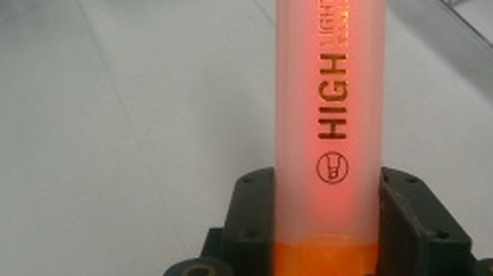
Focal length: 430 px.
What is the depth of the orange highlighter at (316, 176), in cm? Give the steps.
Actual size ≈ 1.9 cm
Edge pixels: (277, 176), (378, 177)
Size in the image = √((378 − 277)² + (177 − 176)²) = 101 px
Depth = focal length × actual size / size in the image = 430 × 1.9 / 101 = 8.1 cm
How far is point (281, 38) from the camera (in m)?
0.081
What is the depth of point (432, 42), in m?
0.214
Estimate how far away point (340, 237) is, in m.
0.081
